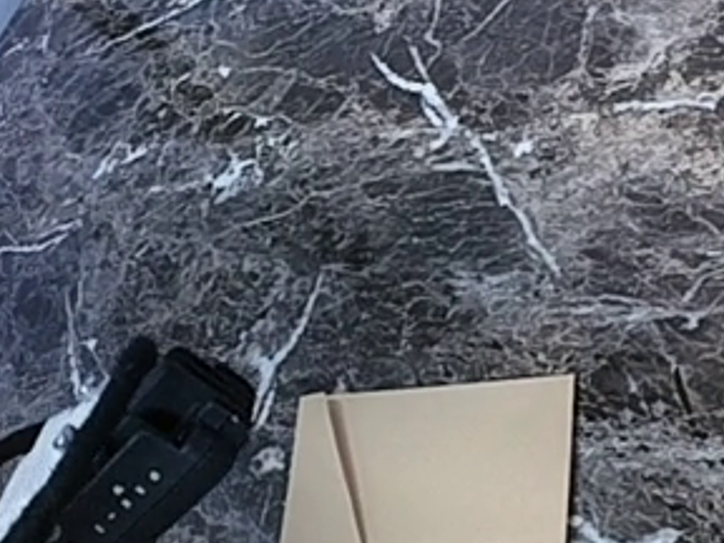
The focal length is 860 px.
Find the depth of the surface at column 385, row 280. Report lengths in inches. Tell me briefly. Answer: The depth of the surface at column 385, row 280 is 13.7 in.
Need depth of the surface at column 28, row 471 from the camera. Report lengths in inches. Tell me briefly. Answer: From the viewpoint of this photo, the surface at column 28, row 471 is 7.6 in away.
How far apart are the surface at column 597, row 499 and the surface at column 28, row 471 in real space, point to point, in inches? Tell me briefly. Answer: The surface at column 597, row 499 and the surface at column 28, row 471 are 6.7 in apart.
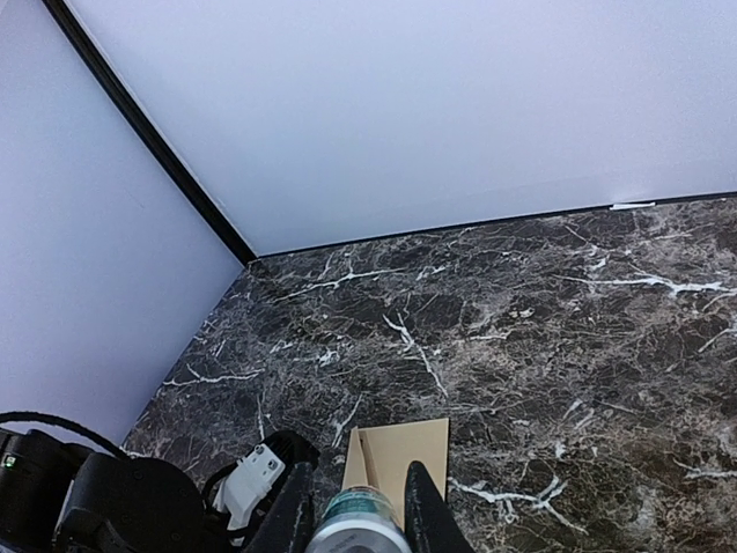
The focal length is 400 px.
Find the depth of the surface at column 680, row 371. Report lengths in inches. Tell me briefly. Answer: The depth of the surface at column 680, row 371 is 10.6 in.
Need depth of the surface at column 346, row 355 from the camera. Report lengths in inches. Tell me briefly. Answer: From the viewpoint of this photo, the surface at column 346, row 355 is 20.0 in away.
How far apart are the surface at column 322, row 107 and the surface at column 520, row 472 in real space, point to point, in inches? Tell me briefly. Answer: The surface at column 322, row 107 and the surface at column 520, row 472 are 21.4 in apart.
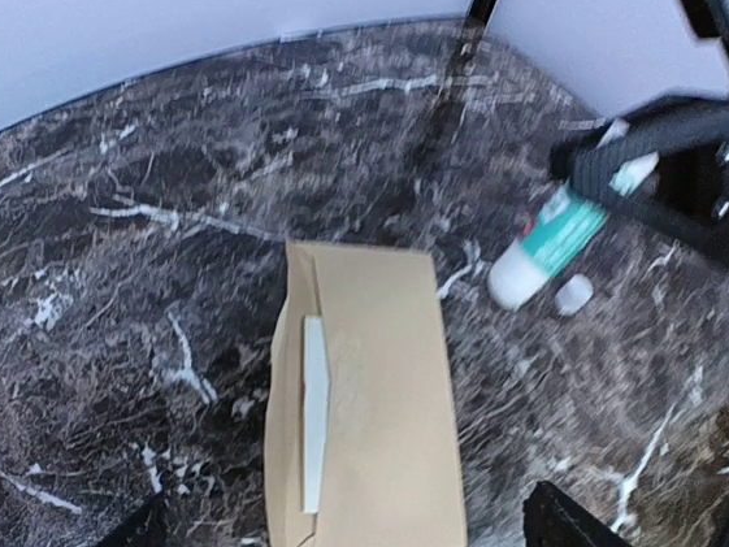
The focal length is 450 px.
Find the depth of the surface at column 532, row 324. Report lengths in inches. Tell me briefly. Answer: The depth of the surface at column 532, row 324 is 13.4 in.
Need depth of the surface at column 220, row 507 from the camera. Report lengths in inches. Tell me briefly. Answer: From the viewpoint of this photo, the surface at column 220, row 507 is 8.8 in away.
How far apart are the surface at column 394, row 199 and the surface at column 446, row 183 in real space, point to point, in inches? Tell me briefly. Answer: The surface at column 394, row 199 and the surface at column 446, row 183 are 2.4 in apart.
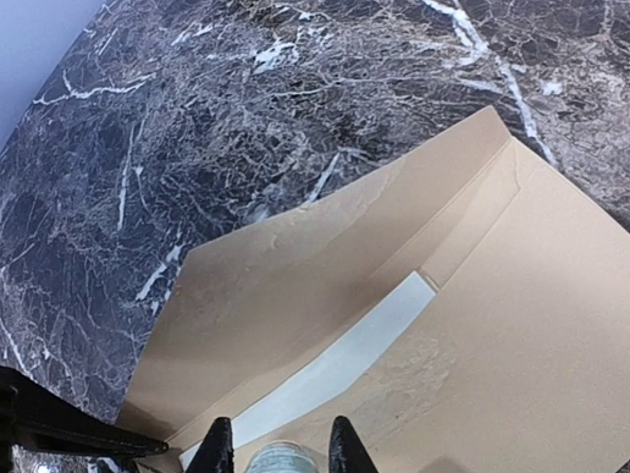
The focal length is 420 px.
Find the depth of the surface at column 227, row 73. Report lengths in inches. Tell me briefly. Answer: The depth of the surface at column 227, row 73 is 9.8 in.
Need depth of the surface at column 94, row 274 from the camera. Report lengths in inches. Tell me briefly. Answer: From the viewpoint of this photo, the surface at column 94, row 274 is 9.2 in away.
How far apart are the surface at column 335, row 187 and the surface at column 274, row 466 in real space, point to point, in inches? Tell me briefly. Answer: The surface at column 335, row 187 and the surface at column 274, row 466 are 4.8 in apart.
